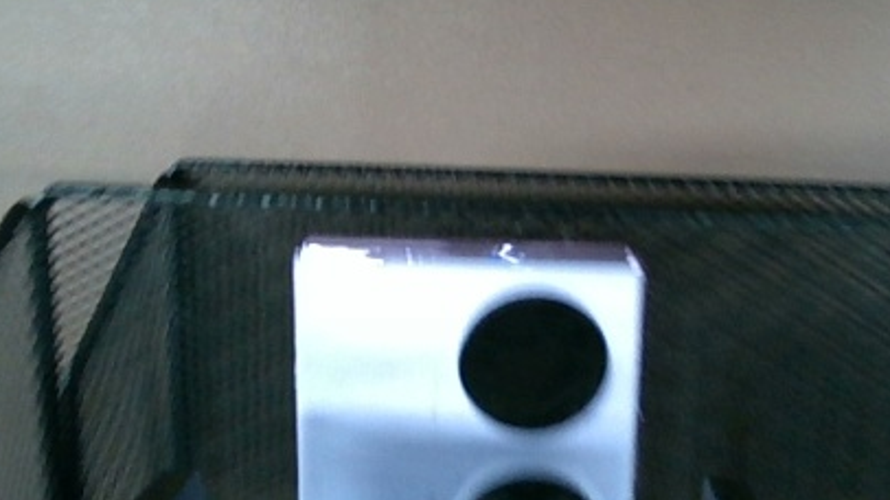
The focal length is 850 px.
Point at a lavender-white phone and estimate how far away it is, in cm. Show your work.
Pixel: (470, 433)
Endpoints: (297, 432), (637, 439)
Span in pixels = √((637 - 297)² + (439 - 432)²) = 340 px
True span ≈ 9.6 cm
Distance = focal length · true span / span in pixels = 850 · 9.6 / 340 = 24.0 cm
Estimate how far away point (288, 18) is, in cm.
25.7
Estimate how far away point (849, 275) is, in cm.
25.9
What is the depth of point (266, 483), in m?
0.273
